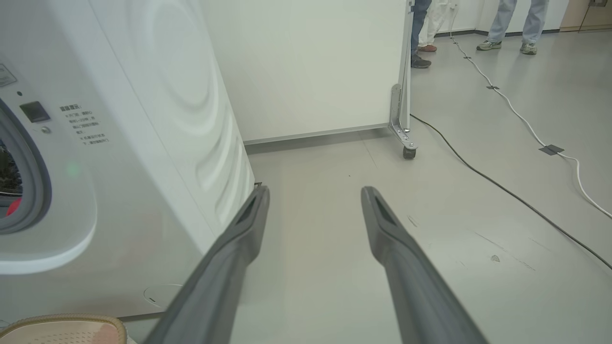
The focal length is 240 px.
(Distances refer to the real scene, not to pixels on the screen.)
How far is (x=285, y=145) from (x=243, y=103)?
0.324m

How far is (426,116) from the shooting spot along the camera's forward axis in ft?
3.945

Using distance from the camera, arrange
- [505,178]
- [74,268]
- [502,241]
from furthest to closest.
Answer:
[505,178], [502,241], [74,268]

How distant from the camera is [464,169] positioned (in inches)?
32.12

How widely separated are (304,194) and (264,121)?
0.330 metres

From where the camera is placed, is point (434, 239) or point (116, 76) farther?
point (434, 239)

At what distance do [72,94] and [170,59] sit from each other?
0.188 m

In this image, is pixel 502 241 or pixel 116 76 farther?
pixel 502 241

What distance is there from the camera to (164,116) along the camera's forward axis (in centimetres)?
33.9

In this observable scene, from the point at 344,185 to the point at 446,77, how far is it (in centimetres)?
139.2

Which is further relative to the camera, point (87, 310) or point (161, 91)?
point (87, 310)

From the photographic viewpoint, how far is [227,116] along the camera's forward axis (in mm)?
670

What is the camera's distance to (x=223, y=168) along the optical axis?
21.69 inches

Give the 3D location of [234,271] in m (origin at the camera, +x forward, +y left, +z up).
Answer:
(0.071, 0.021, -0.024)

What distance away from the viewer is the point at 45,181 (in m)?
0.305

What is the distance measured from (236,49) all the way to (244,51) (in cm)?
2.4

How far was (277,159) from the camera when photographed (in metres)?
1.043

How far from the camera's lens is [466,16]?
2819mm

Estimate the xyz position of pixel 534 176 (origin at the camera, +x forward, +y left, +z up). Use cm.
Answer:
(73.8, -74.0, 4.4)

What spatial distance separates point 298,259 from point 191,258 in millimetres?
291

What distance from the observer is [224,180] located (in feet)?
1.800

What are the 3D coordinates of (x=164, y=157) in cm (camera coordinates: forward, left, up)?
(32.5, 19.5, 4.4)

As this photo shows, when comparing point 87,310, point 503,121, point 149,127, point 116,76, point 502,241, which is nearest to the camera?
point 116,76
